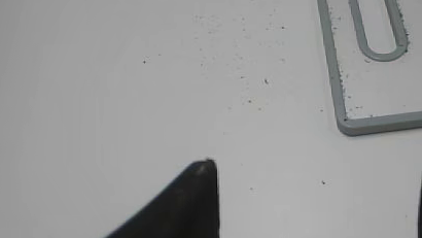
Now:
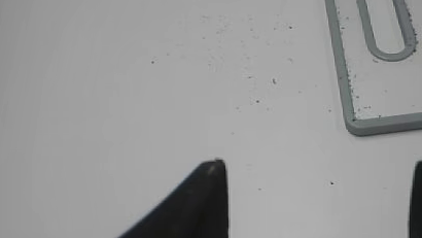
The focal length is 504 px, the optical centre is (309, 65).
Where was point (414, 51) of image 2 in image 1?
[405, 51]
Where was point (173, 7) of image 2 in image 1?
[165, 7]
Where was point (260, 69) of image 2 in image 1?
[253, 69]
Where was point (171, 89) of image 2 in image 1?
[163, 89]
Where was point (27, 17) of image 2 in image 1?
[17, 16]
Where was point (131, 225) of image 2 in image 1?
[122, 225]
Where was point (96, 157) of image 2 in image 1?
[87, 157]
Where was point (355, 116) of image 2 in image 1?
[347, 116]
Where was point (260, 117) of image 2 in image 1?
[252, 117]
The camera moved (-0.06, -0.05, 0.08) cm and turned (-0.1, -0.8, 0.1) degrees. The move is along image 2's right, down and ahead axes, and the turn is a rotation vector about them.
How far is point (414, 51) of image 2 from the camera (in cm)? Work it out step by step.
Match in image 1: (405, 51)
Lens distortion: small
Corrected for the turn = (405, 51) rotated by (0.1, 0.8, -0.1) degrees = (412, 50)
Parallax in x = 412 − 414 = -2 px, too small to triangulate
Estimated depth ≈ 40.5 cm
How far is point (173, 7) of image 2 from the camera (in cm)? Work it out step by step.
Match in image 1: (165, 7)
Lens distortion: small
Corrected for the turn = (165, 7) rotated by (0.1, 0.8, -0.1) degrees = (172, 7)
Parallax in x = 172 − 173 = -1 px, too small to triangulate
Estimated depth ≈ 46.3 cm
